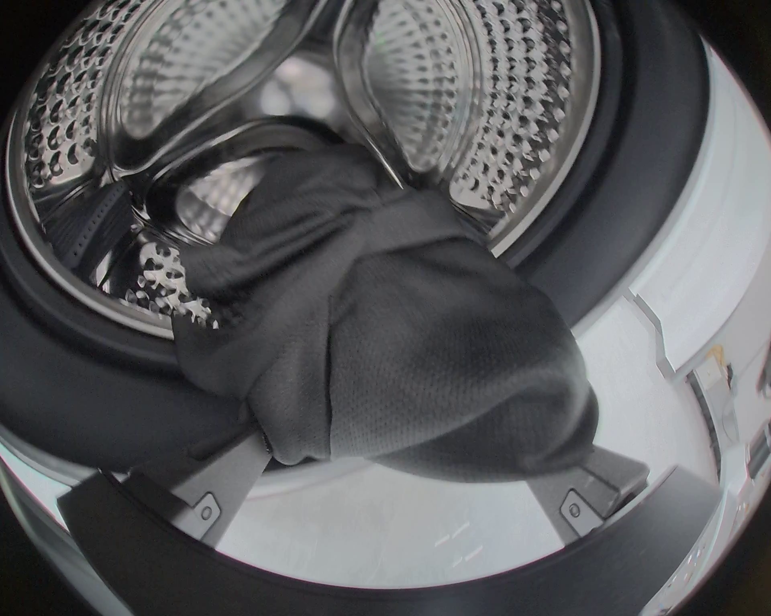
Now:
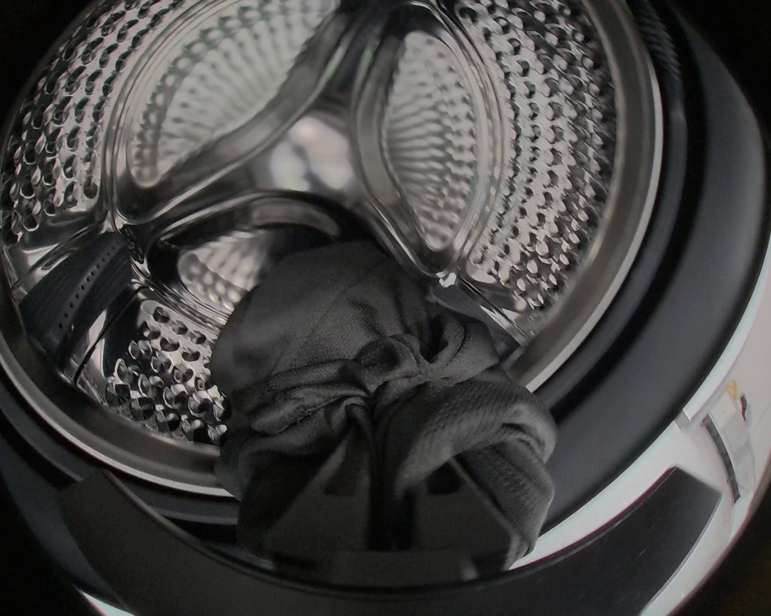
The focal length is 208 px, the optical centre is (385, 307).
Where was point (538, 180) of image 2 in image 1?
[514, 105]
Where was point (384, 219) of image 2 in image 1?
[368, 143]
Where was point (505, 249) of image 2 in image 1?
[484, 167]
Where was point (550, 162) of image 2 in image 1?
[524, 89]
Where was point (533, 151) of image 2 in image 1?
[509, 80]
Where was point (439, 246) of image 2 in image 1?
[423, 169]
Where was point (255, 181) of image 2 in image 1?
[245, 116]
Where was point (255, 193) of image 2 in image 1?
[246, 123]
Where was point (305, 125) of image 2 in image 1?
[290, 65]
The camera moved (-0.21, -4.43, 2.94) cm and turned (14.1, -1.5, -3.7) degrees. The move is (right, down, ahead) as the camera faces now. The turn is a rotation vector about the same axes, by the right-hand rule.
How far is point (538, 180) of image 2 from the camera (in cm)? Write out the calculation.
Same point in image 1: (514, 105)
Lens distortion: too large to triangulate
Depth by eye: about 19.5 cm
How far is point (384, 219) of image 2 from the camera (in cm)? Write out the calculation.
Same point in image 1: (368, 143)
Lens distortion: too large to triangulate
Depth by eye: about 23.2 cm
